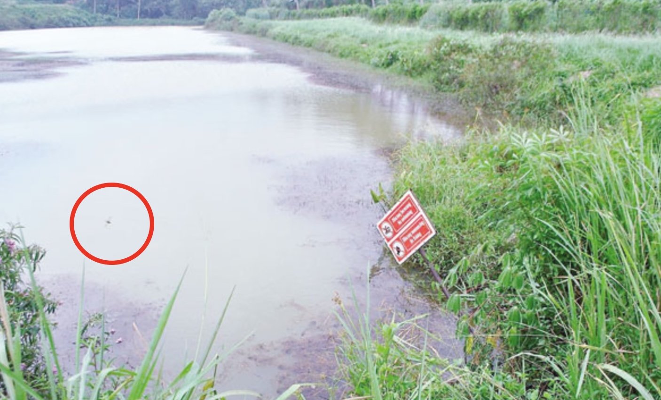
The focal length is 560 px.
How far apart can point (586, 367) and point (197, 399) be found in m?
1.31

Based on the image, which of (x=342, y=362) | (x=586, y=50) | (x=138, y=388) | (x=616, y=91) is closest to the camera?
(x=138, y=388)

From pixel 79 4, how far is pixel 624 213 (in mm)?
50678

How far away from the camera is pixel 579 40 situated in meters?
8.63

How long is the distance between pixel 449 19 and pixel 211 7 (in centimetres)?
3301

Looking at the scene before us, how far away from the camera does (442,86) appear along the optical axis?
29.4 ft

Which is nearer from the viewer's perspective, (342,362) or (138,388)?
(138,388)

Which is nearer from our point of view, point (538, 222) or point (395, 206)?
point (538, 222)

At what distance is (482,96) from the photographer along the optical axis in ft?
24.9

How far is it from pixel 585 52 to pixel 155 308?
22.7 feet

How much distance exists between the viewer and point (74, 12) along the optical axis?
3903 centimetres

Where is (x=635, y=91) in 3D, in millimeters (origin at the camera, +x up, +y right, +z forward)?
(1094, 3069, 5586)

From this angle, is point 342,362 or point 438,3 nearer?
point 342,362

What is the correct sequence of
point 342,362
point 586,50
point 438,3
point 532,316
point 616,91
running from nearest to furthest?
point 532,316, point 342,362, point 616,91, point 586,50, point 438,3

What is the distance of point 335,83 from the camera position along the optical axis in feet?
34.3

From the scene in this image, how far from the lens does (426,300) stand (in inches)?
120

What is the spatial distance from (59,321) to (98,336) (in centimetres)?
70

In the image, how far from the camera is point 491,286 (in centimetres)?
245

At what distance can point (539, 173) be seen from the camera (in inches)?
84.5

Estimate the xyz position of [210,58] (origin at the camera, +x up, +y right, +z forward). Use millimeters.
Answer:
(3835, -3261, 15086)

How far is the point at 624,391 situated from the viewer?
5.79 feet

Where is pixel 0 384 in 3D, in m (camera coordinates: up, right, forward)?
(-0.59, -1.05, 1.77)

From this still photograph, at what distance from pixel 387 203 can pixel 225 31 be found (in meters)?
29.3
